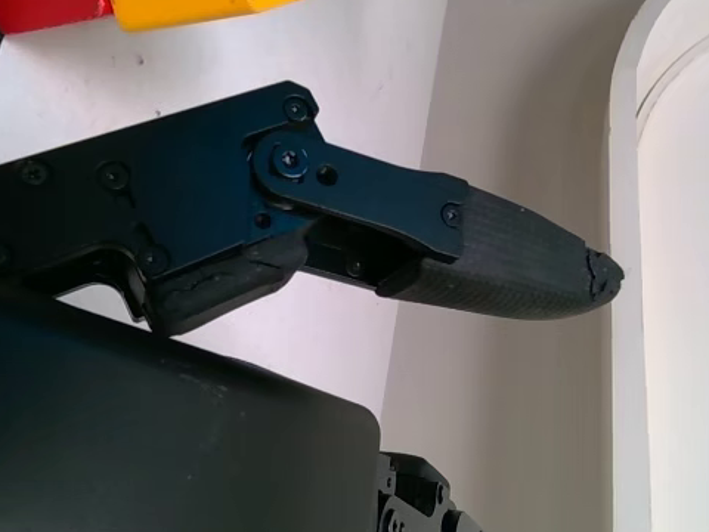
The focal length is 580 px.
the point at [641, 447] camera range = 60.0 centimetres
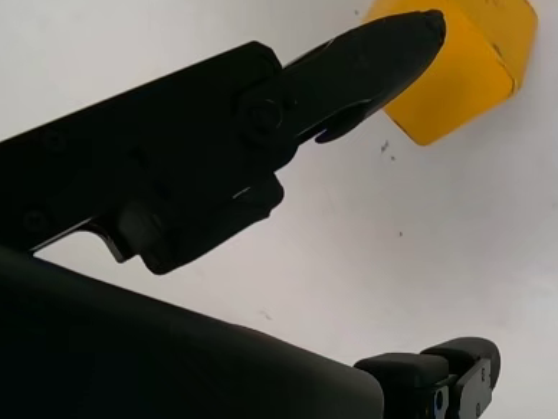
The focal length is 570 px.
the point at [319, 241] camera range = 37.2 centimetres
